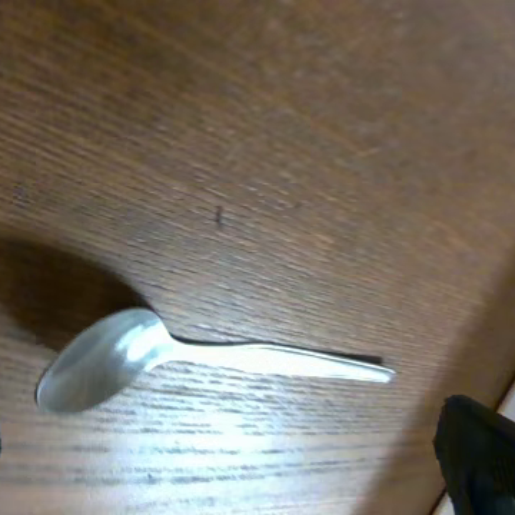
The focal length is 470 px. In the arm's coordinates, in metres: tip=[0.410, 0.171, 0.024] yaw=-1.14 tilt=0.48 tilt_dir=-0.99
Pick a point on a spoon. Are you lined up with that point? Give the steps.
Spoon: at (125, 345)
Going straight down, the gripper lands at: (162, 348)
Gap right in the picture ≈ -0.011 m
Gap up in the picture ≈ 0.007 m
Picture right, in the arm's axes = (cos(yaw), sin(yaw)) = (cos(-1.14), sin(-1.14)) = (0.418, -0.909)
Picture up, in the arm's axes = (-sin(yaw), cos(yaw)) = (0.909, 0.418)
Move = gap right × picture right + gap up × picture up = -0.011 × (0.418, -0.909) + 0.007 × (0.909, 0.418) = (0.002, 0.013) m
Goal = tip + move = (0.410, 0.171) + (0.002, 0.013) = (0.412, 0.184) m
Distance to move = √(0.002² + 0.013²) = 0.013 m
Lined up (within 0.02 m)? 0.013 < 0.02, so yes
